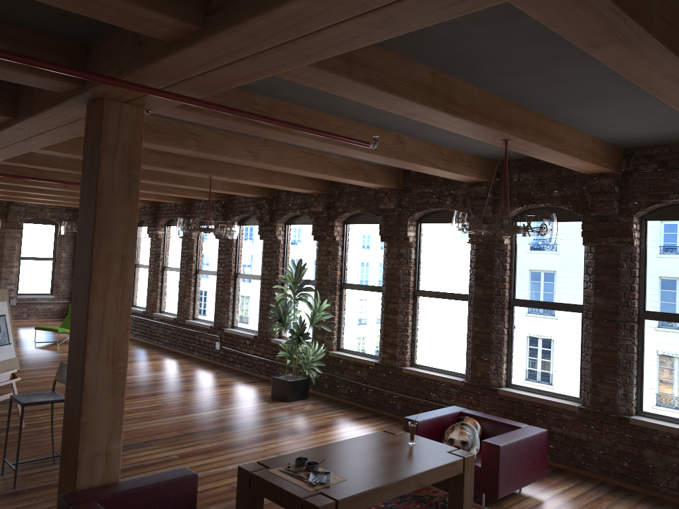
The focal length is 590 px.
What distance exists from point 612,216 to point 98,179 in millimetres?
4898

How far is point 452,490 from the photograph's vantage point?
191 inches

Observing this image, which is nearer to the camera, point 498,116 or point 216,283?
point 498,116

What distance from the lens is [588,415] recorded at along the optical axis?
20.1ft

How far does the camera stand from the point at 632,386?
5.91 m

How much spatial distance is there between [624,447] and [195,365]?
7.54 meters

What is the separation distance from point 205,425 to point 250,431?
0.61 metres

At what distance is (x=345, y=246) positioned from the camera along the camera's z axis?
30.2 ft

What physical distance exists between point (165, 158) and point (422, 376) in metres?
4.31

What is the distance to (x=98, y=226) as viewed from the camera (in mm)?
3795

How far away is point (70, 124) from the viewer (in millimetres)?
4729

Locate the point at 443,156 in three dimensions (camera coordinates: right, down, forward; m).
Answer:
(1.13, -0.77, 6.37)

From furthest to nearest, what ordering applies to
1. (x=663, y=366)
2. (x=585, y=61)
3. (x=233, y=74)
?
(x=663, y=366) > (x=585, y=61) > (x=233, y=74)

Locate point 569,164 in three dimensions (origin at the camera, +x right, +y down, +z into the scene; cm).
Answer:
(219, -60, 561)

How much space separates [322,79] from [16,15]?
176cm

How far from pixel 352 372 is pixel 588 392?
3481mm

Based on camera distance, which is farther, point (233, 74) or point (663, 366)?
point (663, 366)

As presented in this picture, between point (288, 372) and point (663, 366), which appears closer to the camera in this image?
point (663, 366)

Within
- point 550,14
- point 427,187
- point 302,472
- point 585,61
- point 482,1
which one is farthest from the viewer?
point 427,187

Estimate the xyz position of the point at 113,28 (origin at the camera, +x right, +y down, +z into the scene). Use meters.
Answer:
(-1.32, -1.16, 3.44)

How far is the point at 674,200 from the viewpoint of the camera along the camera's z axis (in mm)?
5664

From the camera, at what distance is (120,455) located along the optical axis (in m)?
3.89

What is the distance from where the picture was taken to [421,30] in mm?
3227
